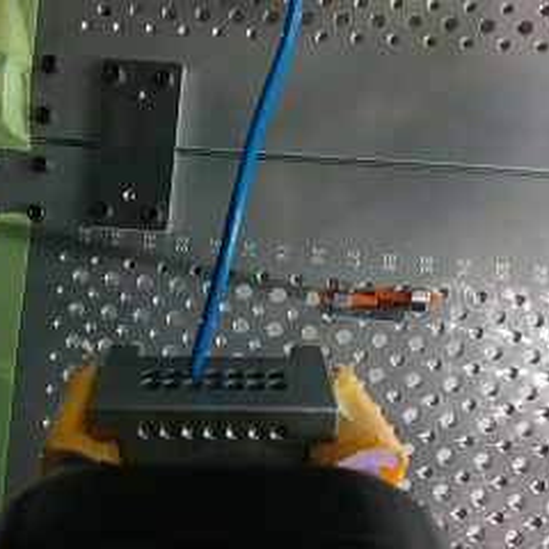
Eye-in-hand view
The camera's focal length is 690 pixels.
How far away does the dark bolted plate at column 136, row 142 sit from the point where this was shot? 0.408 m
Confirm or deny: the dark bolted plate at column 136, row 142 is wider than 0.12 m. no
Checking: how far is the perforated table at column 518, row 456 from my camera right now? 0.380 m
